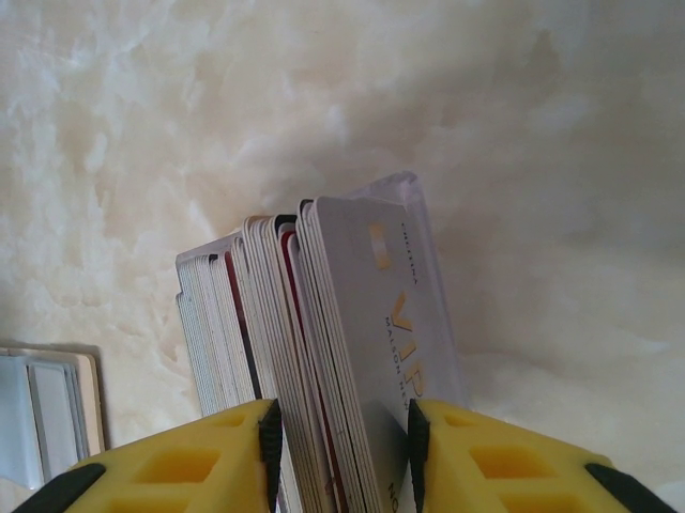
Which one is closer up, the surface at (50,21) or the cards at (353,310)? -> The cards at (353,310)
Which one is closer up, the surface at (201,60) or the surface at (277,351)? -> The surface at (277,351)
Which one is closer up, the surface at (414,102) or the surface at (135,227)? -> The surface at (414,102)
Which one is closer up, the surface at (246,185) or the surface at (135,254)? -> The surface at (246,185)
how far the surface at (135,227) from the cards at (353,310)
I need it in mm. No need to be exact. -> 177 mm
